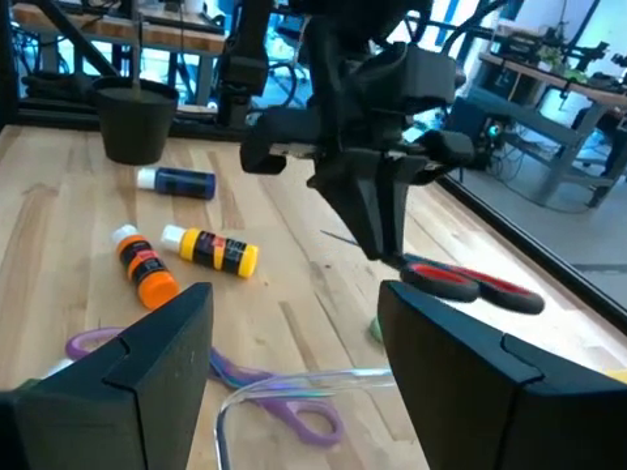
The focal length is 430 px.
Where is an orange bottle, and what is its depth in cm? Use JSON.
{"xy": [146, 272], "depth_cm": 37.7}
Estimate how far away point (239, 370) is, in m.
0.342
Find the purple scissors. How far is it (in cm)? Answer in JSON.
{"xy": [234, 376], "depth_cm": 33.5}
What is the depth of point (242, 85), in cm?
70.7
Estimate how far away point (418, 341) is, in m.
0.092
